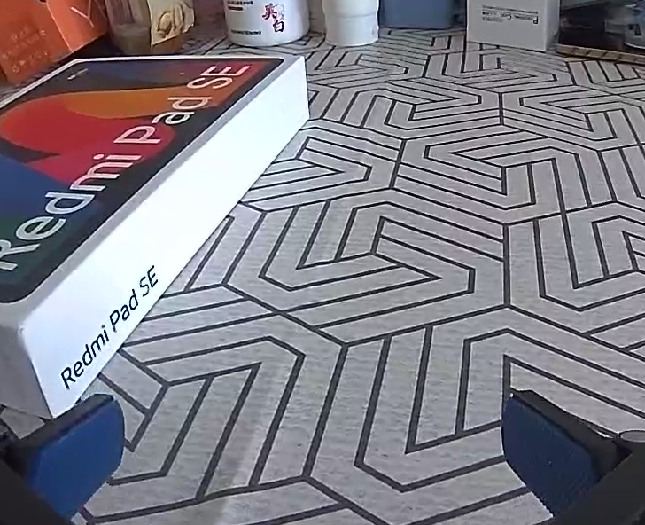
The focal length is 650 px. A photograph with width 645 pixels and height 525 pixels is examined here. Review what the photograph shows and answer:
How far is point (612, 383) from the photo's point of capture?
0.688 feet

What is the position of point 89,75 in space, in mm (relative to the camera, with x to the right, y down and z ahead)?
(-154, -124, 408)

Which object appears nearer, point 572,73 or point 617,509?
point 617,509

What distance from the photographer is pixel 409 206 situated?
0.318 meters

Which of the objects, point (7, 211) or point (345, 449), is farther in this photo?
point (7, 211)

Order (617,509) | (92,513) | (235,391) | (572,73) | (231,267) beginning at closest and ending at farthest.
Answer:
(617,509) → (92,513) → (235,391) → (231,267) → (572,73)

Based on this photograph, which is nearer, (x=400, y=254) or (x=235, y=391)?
(x=235, y=391)

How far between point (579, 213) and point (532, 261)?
0.169 feet

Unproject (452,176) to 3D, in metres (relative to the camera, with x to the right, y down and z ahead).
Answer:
(0.068, -0.045, 0.342)

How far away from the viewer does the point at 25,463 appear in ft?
0.302

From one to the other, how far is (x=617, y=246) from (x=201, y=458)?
0.200 m

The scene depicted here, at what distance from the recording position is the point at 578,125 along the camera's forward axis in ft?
1.287

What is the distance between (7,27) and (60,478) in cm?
54.5

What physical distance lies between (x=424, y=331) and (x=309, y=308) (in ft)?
0.153

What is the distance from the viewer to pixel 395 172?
349 millimetres

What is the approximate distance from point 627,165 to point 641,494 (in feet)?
1.019

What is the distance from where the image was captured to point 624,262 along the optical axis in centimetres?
26.8

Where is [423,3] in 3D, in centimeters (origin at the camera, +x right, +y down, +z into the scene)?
(9.7, -24.4, 58.6)

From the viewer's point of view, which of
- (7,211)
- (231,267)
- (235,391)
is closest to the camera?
(235,391)

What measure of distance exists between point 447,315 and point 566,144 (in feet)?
0.595

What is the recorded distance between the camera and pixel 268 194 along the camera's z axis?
33.8 cm

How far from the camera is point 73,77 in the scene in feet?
1.333

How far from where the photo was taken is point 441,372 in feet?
0.729
